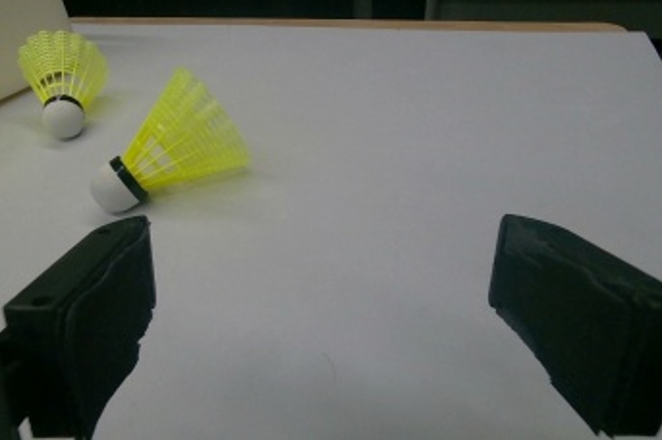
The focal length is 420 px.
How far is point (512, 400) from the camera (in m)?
0.129
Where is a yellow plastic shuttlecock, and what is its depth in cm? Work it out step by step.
Position in the image: (188, 145)
Opposite edges: (117, 211), (221, 107)
Size in the image = sqrt((221 - 117)^2 + (211 - 107)^2) = 147 px
True size ≈ 7.8 cm
Depth = focal length * true size / size in the image = 420 * 7.8 / 147 = 22.3 cm
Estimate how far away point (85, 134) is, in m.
0.310
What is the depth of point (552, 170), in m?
0.215
